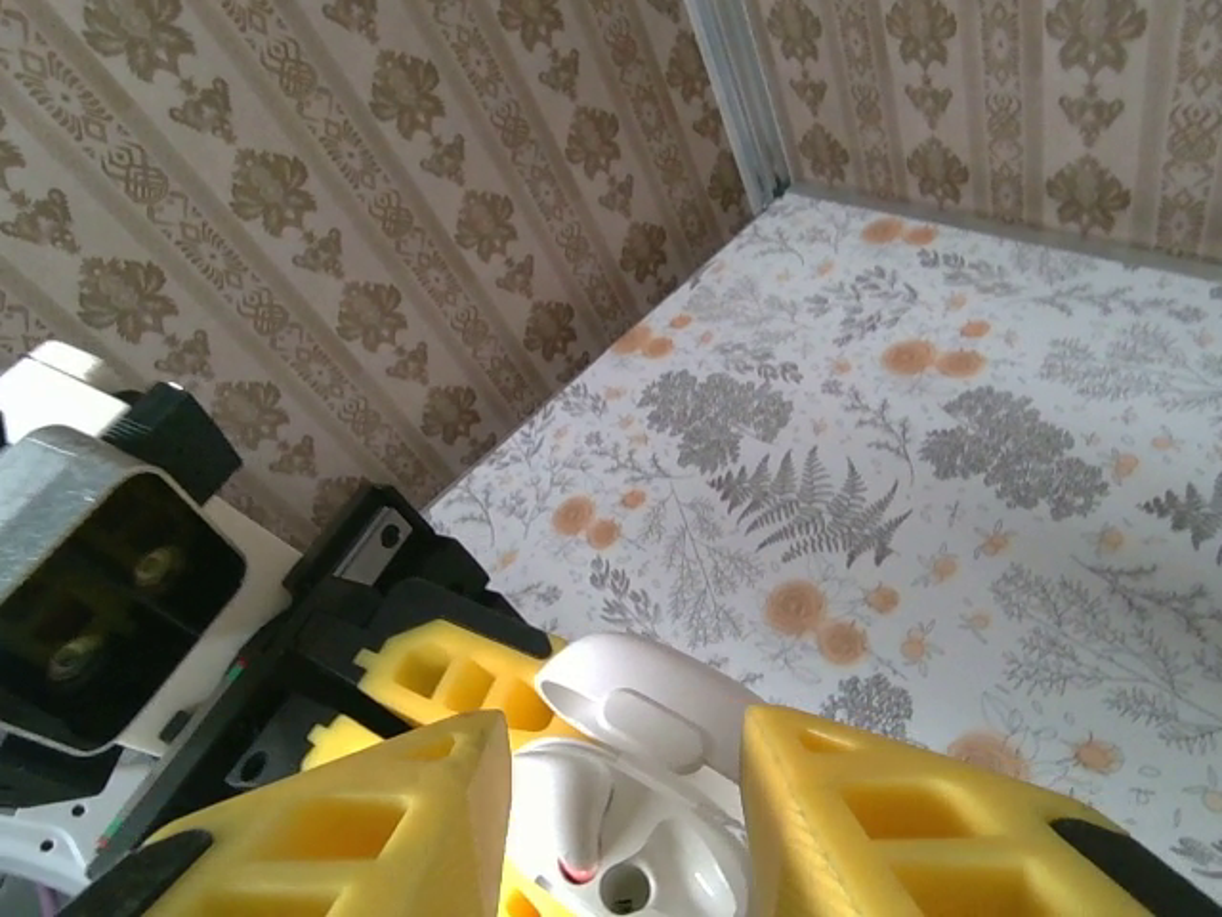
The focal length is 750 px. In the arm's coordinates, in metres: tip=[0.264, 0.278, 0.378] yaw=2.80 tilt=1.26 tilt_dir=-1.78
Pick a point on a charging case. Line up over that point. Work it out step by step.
Charging case: at (659, 715)
Where the gripper would land: (690, 810)
Gap right in the picture: about 0.000 m
Gap up in the picture: about 0.009 m
Picture right, in the arm's axes = (cos(yaw), sin(yaw)) = (cos(2.80), sin(2.80)) = (-0.942, 0.335)
Picture up, in the arm's axes = (-sin(yaw), cos(yaw)) = (-0.335, -0.942)
Move = gap right * picture right + gap up * picture up = 0.000 * (-0.942, 0.335) + 0.009 * (-0.335, -0.942) = (-0.003, -0.008) m
Target = tip + move = (0.264, 0.278) + (-0.003, -0.008) = (0.261, 0.270) m
Distance to move = sqrt((-0.003)^2 + (-0.008)^2) = 0.009 m
Lined up before moving (within 0.02 m)? 0.009 < 0.02, so yes
